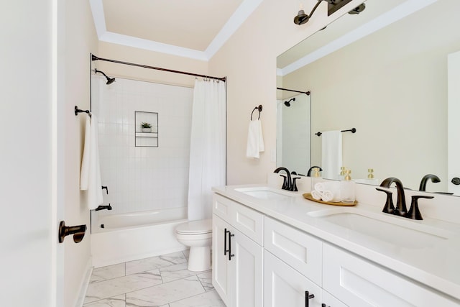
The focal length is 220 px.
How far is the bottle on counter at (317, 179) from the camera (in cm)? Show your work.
Endpoints: (315, 167), (313, 189)
Physical size: about 15.3 cm
Size in the image = sqrt((315 - 313)^2 + (189 - 167)^2) = 22 px
Distance = focal length * physical size / size in the image = 220 * 15.3 / 22 = 153.0 cm
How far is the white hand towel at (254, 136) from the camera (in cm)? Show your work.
Endpoints: (258, 119), (254, 158)
Physical size: about 36.0 cm
Size in the image = sqrt((258 - 254)^2 + (158 - 119)^2) = 39 px
Distance = focal length * physical size / size in the image = 220 * 36.0 / 39 = 203.1 cm
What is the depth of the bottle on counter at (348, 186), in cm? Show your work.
Endpoints: (344, 167), (348, 202)
Physical size: about 19.6 cm
Size in the image = sqrt((348 - 344)^2 + (202 - 167)^2) = 35 px
Distance = focal length * physical size / size in the image = 220 * 19.6 / 35 = 123.2 cm
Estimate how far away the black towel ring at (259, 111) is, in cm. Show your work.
Endpoints: (261, 104), (250, 120)
Physical size: about 18.1 cm
Size in the image = sqrt((261 - 250)^2 + (120 - 104)^2) = 19 px
Distance = focal length * physical size / size in the image = 220 * 18.1 / 19 = 209.6 cm
